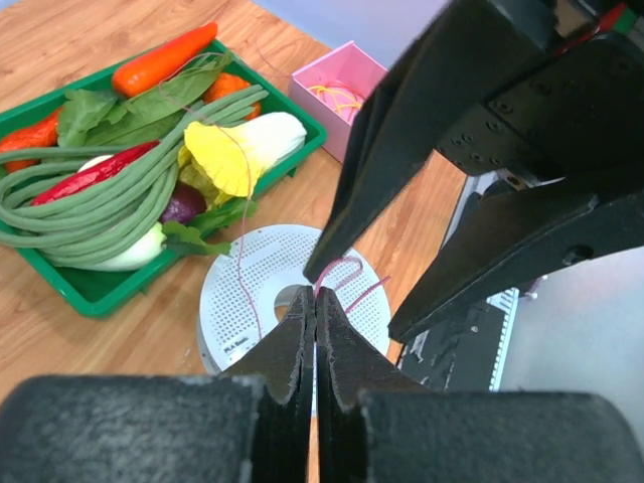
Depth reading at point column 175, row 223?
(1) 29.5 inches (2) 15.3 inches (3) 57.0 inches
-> 2
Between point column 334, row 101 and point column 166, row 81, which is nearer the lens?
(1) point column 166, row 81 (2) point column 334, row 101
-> 1
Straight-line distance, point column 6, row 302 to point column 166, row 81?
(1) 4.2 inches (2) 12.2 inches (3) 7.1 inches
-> 2
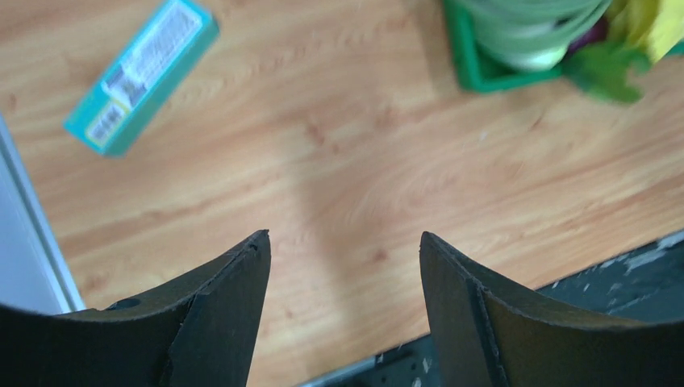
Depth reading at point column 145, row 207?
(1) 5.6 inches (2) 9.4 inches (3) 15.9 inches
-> 3
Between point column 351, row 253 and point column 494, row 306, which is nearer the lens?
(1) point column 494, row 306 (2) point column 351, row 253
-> 1
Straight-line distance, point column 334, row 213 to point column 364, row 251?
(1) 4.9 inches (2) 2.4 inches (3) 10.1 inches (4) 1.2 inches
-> 2
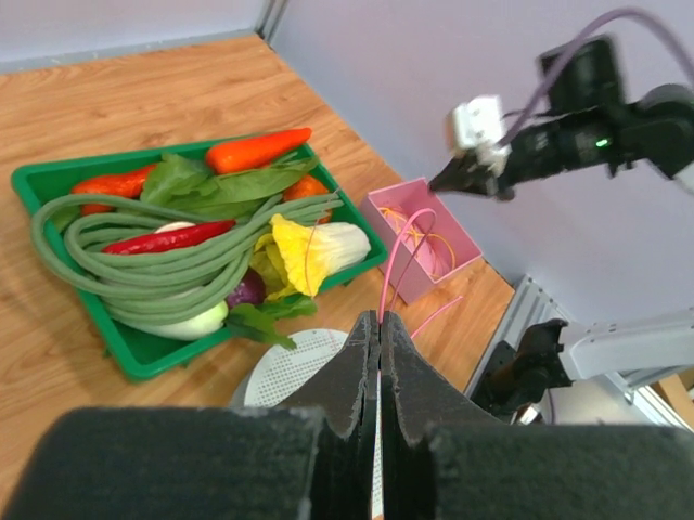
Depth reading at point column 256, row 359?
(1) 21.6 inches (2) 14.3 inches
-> 1
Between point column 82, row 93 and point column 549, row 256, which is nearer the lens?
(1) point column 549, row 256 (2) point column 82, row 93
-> 2
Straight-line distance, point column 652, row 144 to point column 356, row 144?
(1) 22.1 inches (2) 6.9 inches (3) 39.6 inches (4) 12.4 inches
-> 1
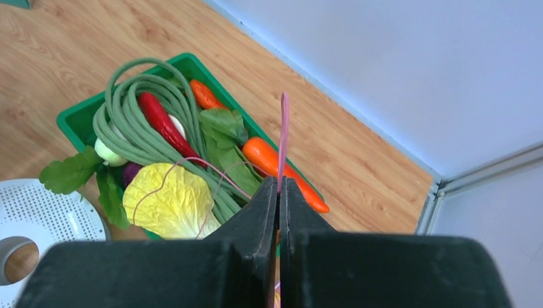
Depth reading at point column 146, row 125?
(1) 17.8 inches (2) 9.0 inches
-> 1
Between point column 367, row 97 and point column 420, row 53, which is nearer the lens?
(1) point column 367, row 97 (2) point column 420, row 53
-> 2
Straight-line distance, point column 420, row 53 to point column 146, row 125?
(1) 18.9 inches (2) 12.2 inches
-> 1
